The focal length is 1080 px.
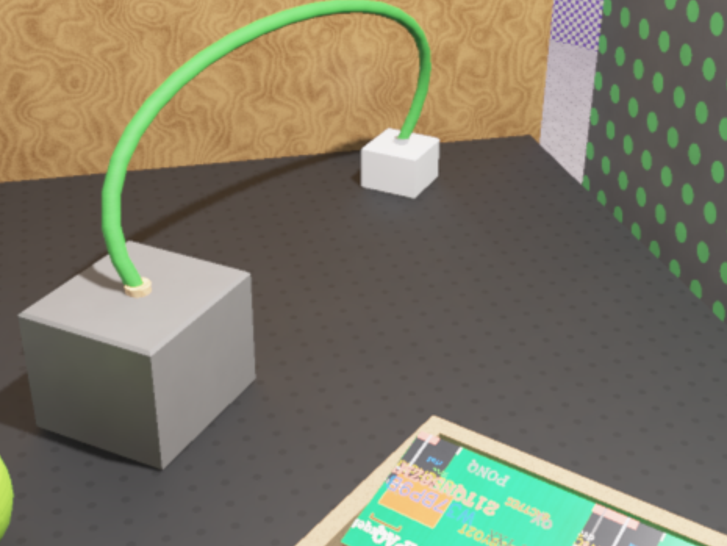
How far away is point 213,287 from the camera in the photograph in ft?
2.162

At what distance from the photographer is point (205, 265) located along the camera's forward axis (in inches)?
26.87

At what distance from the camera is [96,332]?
2.015 ft

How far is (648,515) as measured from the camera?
496 millimetres

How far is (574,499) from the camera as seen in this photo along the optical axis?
1.452 feet

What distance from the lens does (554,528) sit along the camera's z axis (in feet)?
1.427

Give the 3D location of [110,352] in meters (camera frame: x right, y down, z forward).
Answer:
(-0.141, 0.045, 0.611)

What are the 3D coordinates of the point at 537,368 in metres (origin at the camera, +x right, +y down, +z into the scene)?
(0.118, 0.065, 0.732)

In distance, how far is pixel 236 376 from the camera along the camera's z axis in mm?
692

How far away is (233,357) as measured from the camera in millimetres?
683

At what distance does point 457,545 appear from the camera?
17.20 inches
